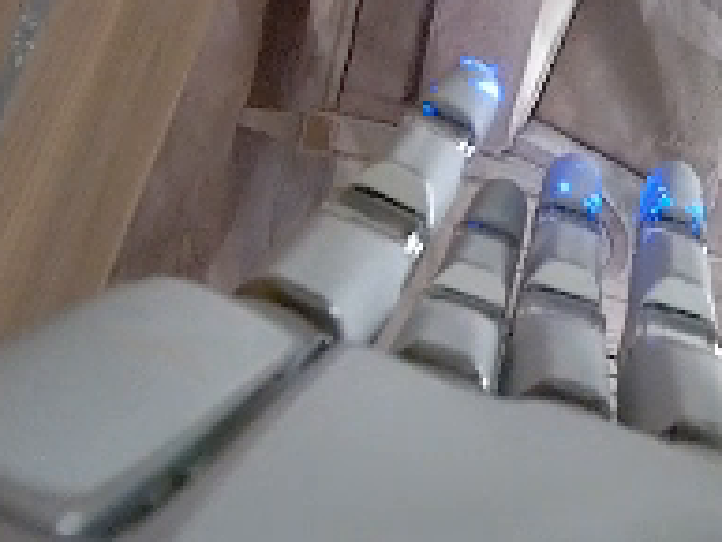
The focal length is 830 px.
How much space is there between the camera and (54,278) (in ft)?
1.837

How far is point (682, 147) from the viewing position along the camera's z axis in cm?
62.4

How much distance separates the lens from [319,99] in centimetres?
61.9

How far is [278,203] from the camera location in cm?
63.0

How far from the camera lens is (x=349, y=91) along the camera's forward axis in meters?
0.612

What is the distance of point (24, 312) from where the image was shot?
21.25 inches

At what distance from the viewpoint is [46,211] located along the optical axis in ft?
1.660

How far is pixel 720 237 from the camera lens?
0.637 meters
